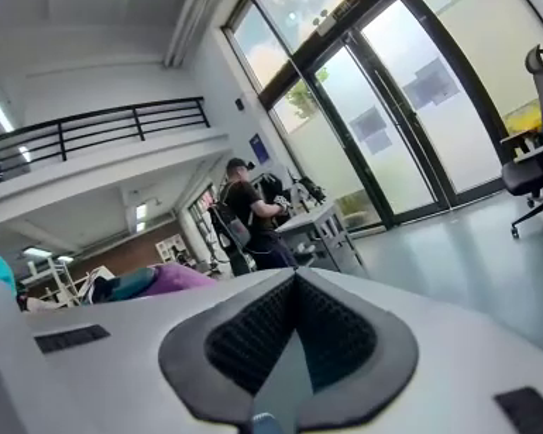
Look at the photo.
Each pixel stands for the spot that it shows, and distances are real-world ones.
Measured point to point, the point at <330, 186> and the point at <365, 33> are 7 feet apart.
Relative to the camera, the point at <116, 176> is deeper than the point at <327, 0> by 3 feet.
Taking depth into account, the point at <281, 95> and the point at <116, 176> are 9 feet apart.
